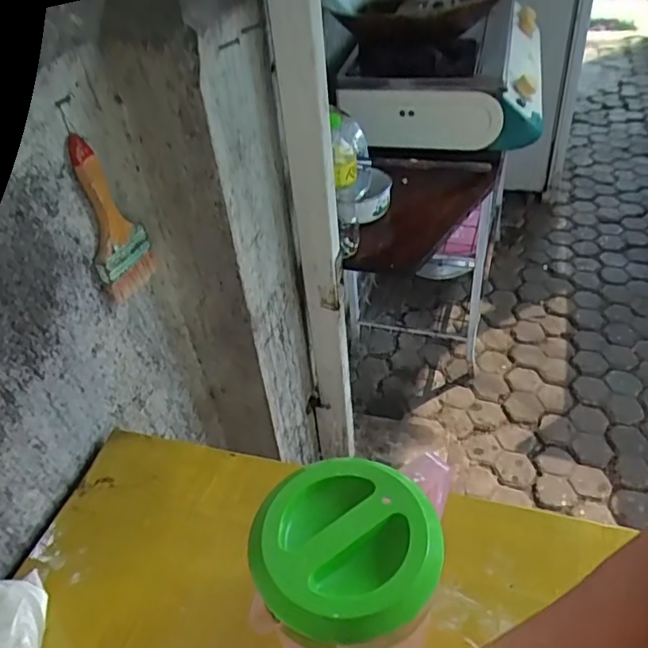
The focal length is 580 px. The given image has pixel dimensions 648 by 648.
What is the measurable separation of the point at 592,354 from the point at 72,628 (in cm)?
157.4

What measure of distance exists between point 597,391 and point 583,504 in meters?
0.365

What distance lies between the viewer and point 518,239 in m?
2.062

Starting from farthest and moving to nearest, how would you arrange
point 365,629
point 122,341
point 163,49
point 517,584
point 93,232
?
point 122,341 → point 93,232 → point 163,49 → point 517,584 → point 365,629

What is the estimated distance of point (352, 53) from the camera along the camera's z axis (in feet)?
3.846

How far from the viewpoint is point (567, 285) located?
6.401 feet

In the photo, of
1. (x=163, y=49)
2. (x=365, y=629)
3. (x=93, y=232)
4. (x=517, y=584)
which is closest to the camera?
(x=365, y=629)

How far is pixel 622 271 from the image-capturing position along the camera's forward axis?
196.7 centimetres

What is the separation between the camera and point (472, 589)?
0.523m

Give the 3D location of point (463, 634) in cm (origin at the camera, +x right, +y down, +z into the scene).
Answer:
(11.9, 26.4, 49.3)

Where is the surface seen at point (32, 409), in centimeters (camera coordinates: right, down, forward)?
(-30.4, 8.9, 60.5)

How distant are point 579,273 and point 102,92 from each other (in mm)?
1755

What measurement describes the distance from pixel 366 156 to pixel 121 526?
76.8 centimetres

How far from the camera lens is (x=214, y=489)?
2.072 ft

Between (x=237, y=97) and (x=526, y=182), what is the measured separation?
1.715 meters

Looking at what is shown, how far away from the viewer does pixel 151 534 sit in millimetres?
599

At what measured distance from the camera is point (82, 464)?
690 millimetres

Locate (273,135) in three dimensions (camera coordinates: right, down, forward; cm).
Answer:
(-7.1, -26.7, 82.0)

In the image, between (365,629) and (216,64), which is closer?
(365,629)

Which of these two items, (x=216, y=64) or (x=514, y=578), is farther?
(x=216, y=64)

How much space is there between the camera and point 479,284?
1.661 meters

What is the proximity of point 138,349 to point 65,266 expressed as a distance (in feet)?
0.605

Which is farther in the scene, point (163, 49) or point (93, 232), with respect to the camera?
point (93, 232)
